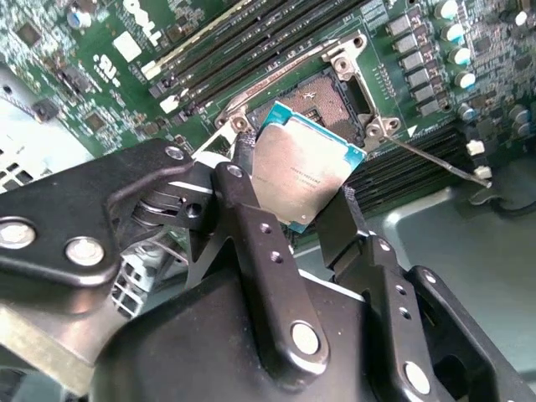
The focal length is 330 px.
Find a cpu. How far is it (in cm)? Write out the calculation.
Position in the image: (306, 163)
Edges: (251, 141), (334, 194)
Size in the image = √((334 − 251)² + (194 − 141)²) = 98 px
Actual size ≈ 4.5 cm
Distance = focal length × actual size / size in the image = 330 × 4.5 / 98 = 15.2 cm
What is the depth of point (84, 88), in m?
0.208
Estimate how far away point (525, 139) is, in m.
0.210
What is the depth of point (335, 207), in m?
0.148
